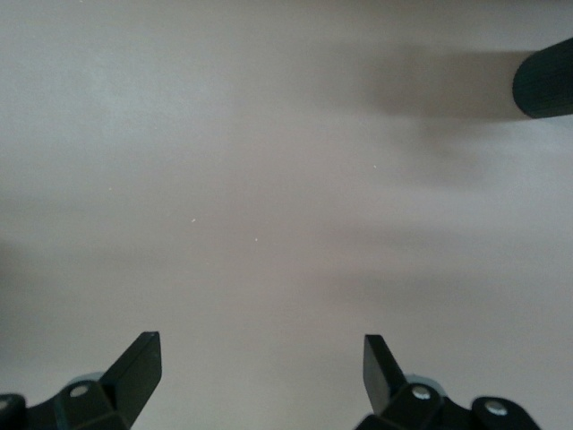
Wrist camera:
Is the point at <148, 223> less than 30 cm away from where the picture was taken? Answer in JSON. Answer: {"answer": false}
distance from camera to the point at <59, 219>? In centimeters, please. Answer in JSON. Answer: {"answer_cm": 52.0}
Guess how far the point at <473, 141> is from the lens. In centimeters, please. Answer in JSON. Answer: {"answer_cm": 51.5}
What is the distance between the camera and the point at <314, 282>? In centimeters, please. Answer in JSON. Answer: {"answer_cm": 54.9}
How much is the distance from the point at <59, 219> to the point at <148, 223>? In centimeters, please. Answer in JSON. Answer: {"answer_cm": 13.4}
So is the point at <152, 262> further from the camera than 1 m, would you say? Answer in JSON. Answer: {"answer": false}
